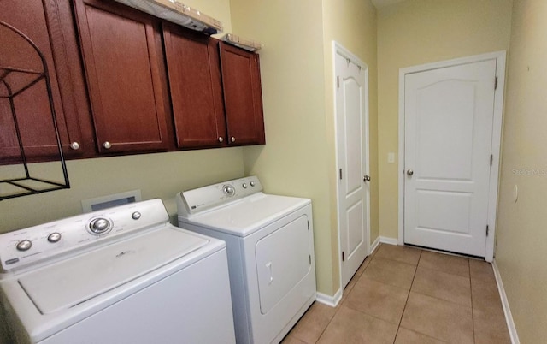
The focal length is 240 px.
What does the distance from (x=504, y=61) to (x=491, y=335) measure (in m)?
2.27

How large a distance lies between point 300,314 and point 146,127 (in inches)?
66.3

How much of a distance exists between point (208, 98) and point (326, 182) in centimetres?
105

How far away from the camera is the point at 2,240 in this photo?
989 millimetres

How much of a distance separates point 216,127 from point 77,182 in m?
0.86

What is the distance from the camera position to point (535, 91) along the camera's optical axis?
137 centimetres

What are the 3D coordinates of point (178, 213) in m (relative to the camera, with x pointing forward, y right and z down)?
(1.69, -0.67, 0.29)

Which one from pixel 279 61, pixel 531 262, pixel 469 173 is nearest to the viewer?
pixel 531 262

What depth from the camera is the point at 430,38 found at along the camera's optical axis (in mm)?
2473

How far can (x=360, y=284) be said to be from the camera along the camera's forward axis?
2.22m

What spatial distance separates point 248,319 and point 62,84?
1489mm

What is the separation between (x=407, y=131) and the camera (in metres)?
2.69

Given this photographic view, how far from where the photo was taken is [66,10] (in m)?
1.03

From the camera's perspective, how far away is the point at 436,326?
1.69 metres

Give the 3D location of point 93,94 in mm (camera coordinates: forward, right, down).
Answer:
(1113, -834, -358)

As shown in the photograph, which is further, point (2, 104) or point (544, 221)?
point (544, 221)

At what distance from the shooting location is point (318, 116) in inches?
71.0

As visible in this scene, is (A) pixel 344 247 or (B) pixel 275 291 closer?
(B) pixel 275 291

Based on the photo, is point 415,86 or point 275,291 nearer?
point 275,291

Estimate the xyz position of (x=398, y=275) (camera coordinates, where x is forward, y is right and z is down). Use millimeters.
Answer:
(2324, 1211, 996)

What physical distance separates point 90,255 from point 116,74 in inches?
34.8

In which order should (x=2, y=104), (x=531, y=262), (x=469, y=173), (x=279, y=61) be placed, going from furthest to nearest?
(x=469, y=173)
(x=279, y=61)
(x=531, y=262)
(x=2, y=104)

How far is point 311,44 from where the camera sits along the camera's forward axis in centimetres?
175
